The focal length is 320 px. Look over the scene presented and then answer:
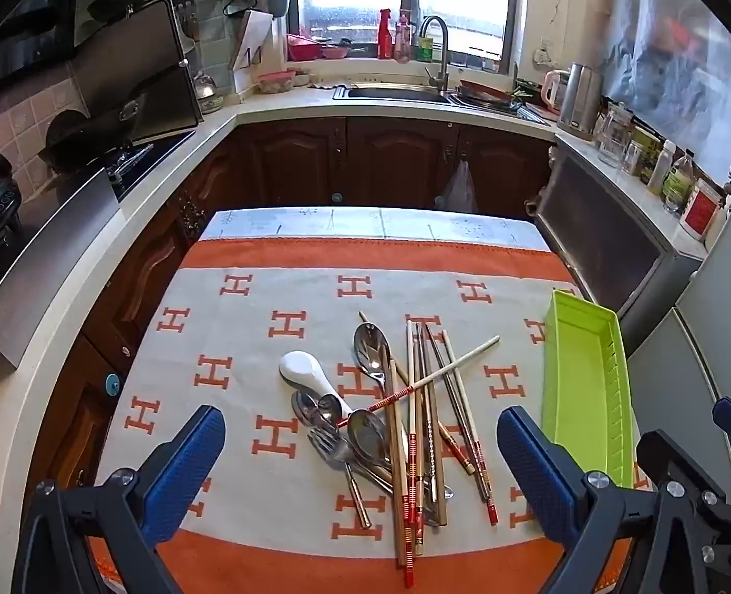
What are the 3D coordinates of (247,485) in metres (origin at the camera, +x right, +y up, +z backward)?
(-0.116, -0.183, -0.262)

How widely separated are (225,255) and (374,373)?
0.324 m

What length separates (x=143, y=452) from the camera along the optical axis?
26.7 cm

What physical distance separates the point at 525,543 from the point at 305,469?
239 mm

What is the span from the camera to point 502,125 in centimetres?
90.0

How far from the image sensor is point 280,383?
0.346m

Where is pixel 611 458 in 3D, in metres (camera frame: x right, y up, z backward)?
(0.296, -0.184, -0.265)

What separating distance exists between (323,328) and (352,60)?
136.8 centimetres

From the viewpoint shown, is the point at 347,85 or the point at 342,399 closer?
the point at 342,399

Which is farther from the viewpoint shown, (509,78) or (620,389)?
(509,78)

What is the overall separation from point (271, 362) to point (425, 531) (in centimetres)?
25.2

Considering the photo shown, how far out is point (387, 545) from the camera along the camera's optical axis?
0.229 metres

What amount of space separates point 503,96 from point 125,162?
1.267 m

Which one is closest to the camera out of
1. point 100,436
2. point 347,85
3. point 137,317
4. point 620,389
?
point 620,389

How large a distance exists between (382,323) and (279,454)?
0.206 metres

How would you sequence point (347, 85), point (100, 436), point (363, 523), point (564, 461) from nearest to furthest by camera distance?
point (564, 461) → point (363, 523) → point (100, 436) → point (347, 85)

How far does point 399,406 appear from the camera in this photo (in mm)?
320

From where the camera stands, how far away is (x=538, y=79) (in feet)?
3.738

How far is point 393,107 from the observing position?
0.878m

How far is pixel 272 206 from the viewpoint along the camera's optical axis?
3.647 ft

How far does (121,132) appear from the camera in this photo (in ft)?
1.748

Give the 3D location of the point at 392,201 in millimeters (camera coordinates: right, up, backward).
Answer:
(97, 343, -1127)
